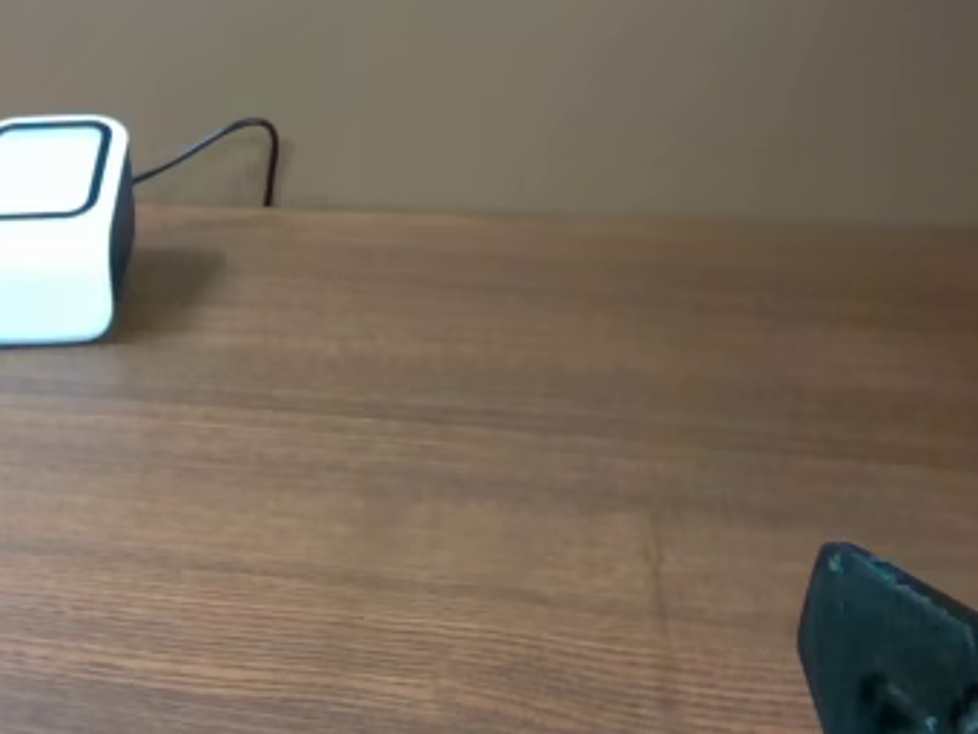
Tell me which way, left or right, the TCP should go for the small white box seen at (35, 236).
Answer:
Left
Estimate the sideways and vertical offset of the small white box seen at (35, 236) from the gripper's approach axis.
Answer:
Left 165 mm, down 121 mm
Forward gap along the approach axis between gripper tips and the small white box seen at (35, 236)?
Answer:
357 mm
